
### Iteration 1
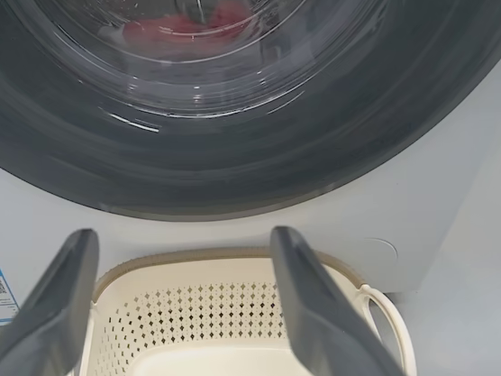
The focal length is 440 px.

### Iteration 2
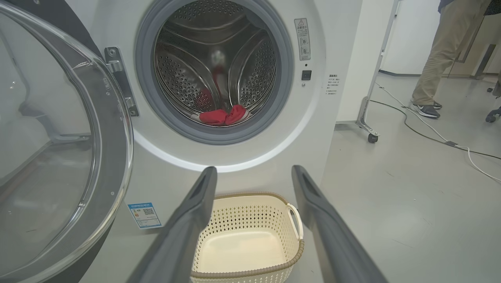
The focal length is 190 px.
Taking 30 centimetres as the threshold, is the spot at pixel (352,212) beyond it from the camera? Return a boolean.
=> True
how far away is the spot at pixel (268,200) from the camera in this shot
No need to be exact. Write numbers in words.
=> Fifty-two centimetres.
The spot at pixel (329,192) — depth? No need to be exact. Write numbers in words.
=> Seventy-nine centimetres.
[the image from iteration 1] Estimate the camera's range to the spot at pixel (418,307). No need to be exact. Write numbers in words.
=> Sixty-three centimetres.
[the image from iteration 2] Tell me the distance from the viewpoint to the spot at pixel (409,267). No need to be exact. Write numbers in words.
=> Fifty-seven centimetres.
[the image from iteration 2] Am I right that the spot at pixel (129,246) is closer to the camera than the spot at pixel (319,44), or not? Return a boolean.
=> False
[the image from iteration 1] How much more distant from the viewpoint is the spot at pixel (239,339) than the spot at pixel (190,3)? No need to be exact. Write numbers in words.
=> Fourteen centimetres.
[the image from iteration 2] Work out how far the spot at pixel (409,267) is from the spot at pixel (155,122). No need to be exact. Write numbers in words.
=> Eighty-four centimetres.
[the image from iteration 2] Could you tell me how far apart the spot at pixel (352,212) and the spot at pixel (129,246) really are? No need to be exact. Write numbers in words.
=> Seventy-four centimetres.
